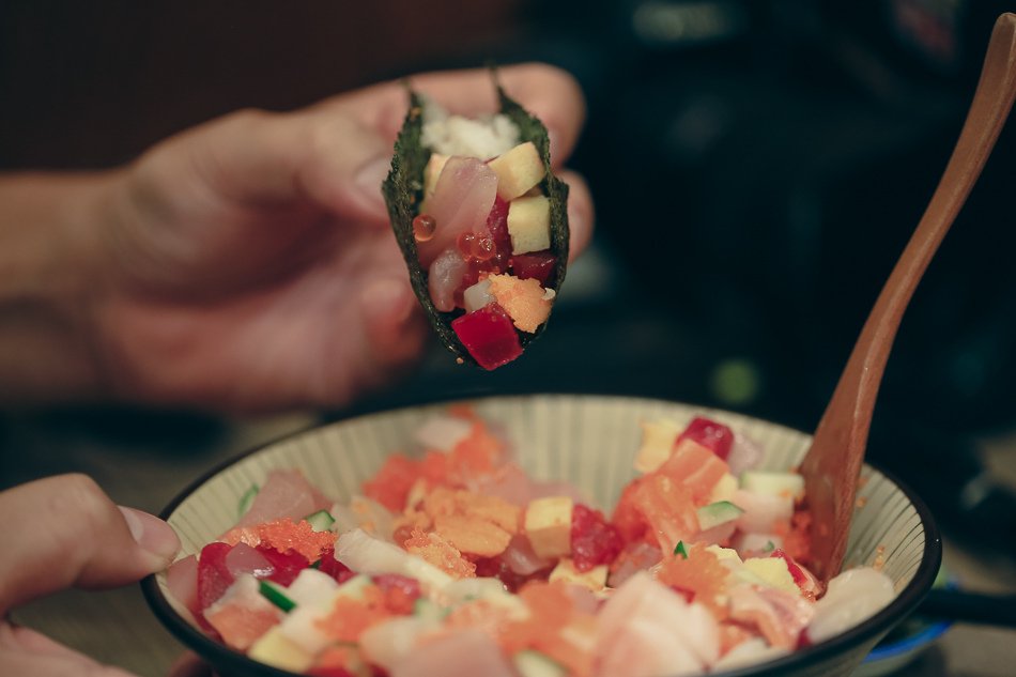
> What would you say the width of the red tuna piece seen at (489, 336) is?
1.5 centimetres.
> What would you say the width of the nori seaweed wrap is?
4.1 centimetres.
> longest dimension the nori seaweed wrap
6.9 centimetres.
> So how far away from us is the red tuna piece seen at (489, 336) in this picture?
32.7 centimetres.
